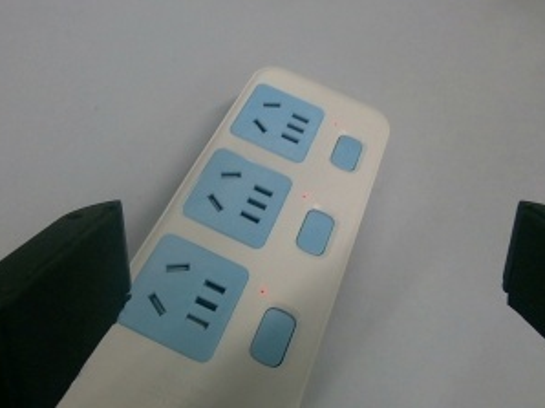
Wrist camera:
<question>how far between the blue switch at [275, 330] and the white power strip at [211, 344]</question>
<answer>22 mm.</answer>
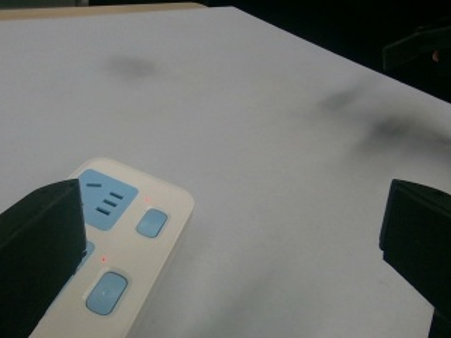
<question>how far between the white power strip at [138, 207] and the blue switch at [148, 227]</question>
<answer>14 mm.</answer>
